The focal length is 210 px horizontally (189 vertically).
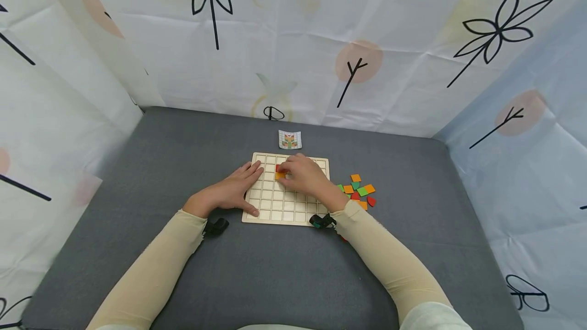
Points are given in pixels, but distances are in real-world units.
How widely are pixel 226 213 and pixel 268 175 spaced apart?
0.15 m

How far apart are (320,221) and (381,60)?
0.45m

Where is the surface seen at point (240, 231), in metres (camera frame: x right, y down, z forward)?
(-0.127, 0.175, 0.504)

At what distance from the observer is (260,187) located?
0.57 m

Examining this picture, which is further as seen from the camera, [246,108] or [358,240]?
[246,108]

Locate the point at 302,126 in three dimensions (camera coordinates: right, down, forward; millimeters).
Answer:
(26, -141, 711)

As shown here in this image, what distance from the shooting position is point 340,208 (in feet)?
1.49

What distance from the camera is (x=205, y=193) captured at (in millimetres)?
432

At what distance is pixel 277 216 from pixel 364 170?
30.2 cm

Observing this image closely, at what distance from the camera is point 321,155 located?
655 mm

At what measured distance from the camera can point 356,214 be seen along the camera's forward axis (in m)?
0.44

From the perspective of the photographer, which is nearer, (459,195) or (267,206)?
(267,206)

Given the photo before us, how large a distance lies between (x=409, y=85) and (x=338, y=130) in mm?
241

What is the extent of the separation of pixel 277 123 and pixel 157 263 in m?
0.52

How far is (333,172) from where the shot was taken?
0.62 m

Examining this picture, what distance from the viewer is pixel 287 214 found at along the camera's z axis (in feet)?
1.76

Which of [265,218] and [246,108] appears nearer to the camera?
[265,218]

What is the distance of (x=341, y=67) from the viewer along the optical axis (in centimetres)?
54.0

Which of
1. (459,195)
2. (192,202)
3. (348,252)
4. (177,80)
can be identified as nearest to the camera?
(192,202)

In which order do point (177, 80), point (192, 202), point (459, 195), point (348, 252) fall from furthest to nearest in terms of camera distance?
point (459, 195), point (177, 80), point (348, 252), point (192, 202)

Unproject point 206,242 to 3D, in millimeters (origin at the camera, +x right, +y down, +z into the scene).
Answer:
(-197, 192, 477)

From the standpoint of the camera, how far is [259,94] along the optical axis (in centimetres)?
63.4

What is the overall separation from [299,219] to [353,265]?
0.17m
